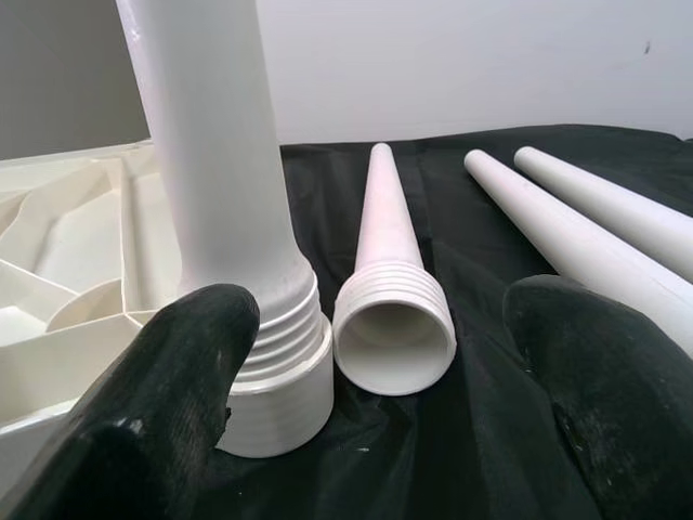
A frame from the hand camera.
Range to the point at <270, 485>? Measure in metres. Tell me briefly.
About 0.155 metres.
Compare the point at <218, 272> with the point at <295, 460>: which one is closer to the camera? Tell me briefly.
Closer: the point at <218, 272>
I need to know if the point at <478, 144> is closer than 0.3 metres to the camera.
No
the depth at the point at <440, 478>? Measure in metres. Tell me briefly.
The depth is 0.153 metres.
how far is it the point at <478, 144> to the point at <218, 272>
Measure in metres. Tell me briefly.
~0.465 metres
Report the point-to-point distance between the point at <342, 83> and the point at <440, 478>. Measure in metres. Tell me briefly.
About 0.479 metres.
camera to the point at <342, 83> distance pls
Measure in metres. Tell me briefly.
Around 0.533 metres.
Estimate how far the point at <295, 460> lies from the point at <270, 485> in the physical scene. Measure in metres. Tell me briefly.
0.012 metres or so.
